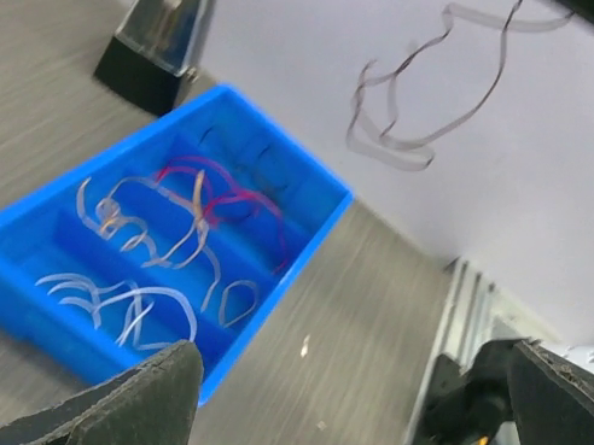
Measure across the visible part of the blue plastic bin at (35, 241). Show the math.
True size ≈ 19.7 cm
Opposite edges: (67, 173), (266, 316)
Size in pixels = sqrt((266 - 67)^2 + (316 - 173)^2) = 245 px
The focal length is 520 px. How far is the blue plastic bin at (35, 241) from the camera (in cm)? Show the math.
Depth = focal length * true size / size in pixels = 520 * 19.7 / 245 = 41.8 cm
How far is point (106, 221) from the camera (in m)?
0.486
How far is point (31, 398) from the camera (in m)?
0.397
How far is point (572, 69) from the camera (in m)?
0.639
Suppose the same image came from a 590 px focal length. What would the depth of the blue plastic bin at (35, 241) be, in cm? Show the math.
Depth = focal length * true size / size in pixels = 590 * 19.7 / 245 = 47.4 cm
